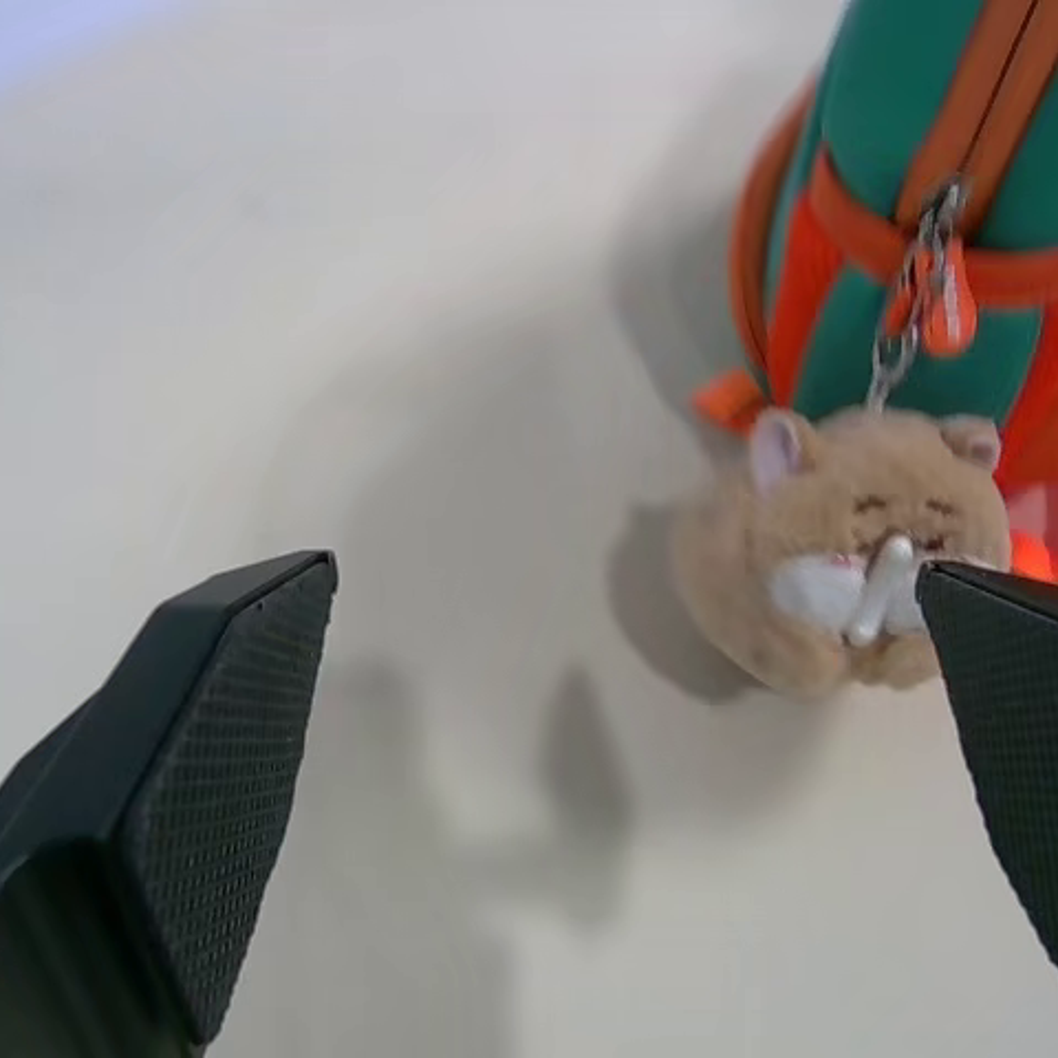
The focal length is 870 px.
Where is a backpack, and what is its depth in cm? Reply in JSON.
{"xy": [968, 186], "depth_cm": 15.9}
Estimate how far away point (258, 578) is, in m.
0.089
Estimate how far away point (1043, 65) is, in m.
0.143
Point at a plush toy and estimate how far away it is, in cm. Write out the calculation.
Location: (801, 549)
Edges: (838, 414), (843, 682)
Size in the image = sqrt((843 - 838)^2 + (682 - 414)^2) = 268 px
True size ≈ 5.6 cm
Depth = focal length * true size / size in the image = 870 * 5.6 / 268 = 18.2 cm
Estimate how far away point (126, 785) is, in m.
0.060
